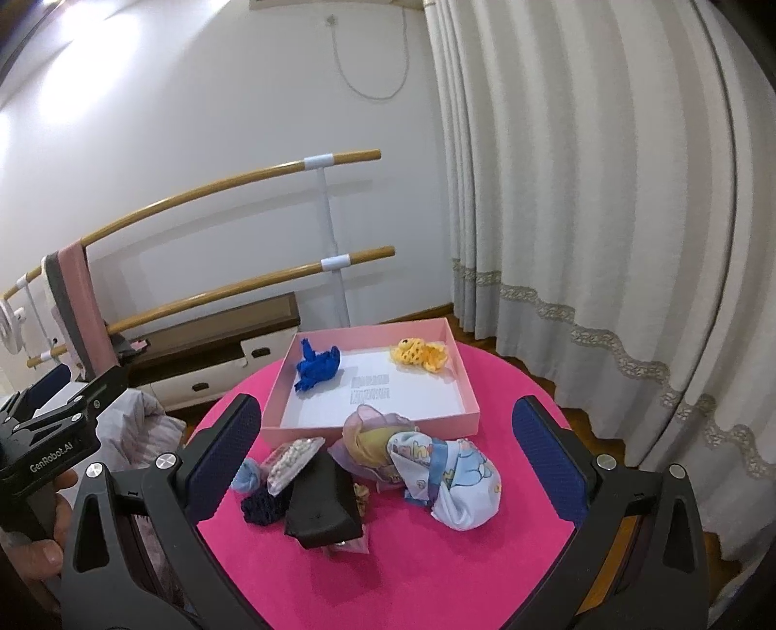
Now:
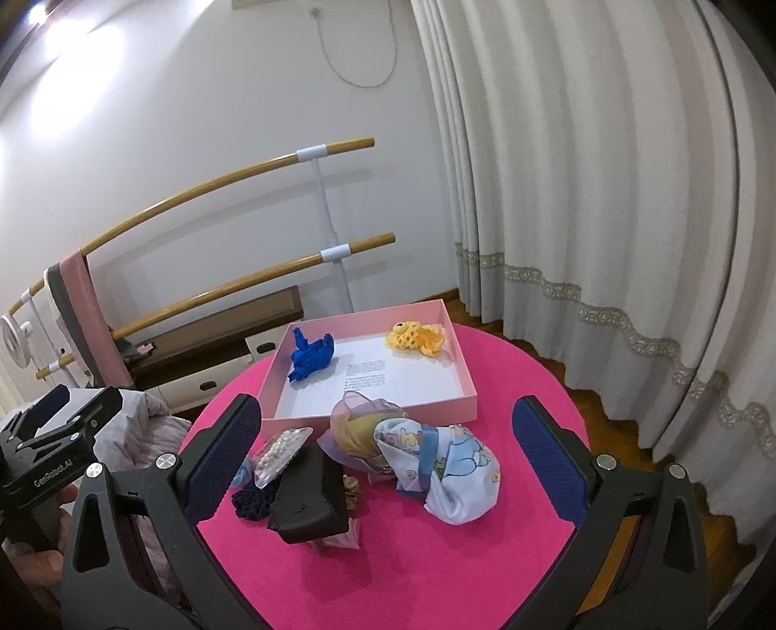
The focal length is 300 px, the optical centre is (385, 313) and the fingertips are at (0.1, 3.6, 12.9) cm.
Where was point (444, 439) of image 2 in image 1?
[452, 452]
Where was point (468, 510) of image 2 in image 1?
[474, 517]
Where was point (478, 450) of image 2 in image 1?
[482, 463]
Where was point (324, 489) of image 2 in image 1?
[339, 497]
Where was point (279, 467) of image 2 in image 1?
[292, 475]
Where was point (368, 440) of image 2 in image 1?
[380, 451]
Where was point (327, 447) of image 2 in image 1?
[337, 456]
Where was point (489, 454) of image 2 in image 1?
[492, 466]
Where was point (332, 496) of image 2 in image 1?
[345, 503]
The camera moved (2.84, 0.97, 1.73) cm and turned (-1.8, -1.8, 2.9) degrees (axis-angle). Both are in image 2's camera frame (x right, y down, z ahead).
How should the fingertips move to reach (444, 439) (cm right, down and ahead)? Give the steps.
Same point in image 1: (452, 452)
Lens distortion: too large to triangulate
Estimated depth: about 25.9 cm
Right of the camera: about 5.5 cm
Down from the camera: about 11.9 cm
Offset = (right, down, depth) - fingertips = (5.5, 11.9, 25.9) - (0.1, 3.6, 12.9) = (5.4, 8.3, 13.0) cm
Between the fingers? no
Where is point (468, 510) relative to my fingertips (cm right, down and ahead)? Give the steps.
Same point in image 1: (474, 517)
Lens distortion: too large to triangulate
Estimated depth: about 21.2 cm
Right of the camera: about 7.3 cm
Down from the camera: about 17.2 cm
Offset = (right, down, depth) - fingertips = (7.3, 17.2, 21.2) - (0.1, 3.6, 12.9) = (7.2, 13.6, 8.3) cm
Between the fingers? no
